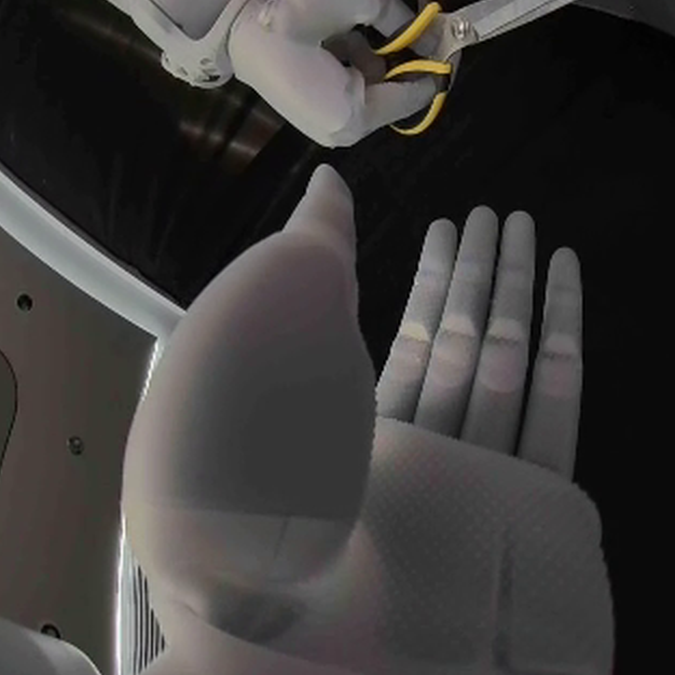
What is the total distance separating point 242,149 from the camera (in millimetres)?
1138

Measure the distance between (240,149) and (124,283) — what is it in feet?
2.889

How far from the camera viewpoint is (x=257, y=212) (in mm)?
1323

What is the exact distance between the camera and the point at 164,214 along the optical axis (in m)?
1.254

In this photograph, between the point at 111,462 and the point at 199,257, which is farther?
the point at 199,257

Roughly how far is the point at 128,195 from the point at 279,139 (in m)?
0.790

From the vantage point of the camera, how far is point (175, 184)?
3.842 ft

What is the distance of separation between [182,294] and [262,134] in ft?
2.978

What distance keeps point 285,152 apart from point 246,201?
10.85 inches

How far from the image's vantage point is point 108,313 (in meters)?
1.229

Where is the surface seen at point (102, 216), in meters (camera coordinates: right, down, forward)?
(-1.226, -0.450, 1.178)

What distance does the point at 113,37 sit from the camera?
709mm

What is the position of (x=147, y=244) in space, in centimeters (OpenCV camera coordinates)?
(-101.5, -36.2, 133.9)

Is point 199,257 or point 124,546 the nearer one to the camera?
point 124,546

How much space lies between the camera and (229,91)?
3.162 ft

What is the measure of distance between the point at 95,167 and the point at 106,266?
431 millimetres

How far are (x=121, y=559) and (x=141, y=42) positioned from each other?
66.14 inches

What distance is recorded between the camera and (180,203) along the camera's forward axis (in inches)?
48.66

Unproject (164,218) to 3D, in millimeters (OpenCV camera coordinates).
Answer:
(-872, -449, 1271)

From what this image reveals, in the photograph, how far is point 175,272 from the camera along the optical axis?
1484mm
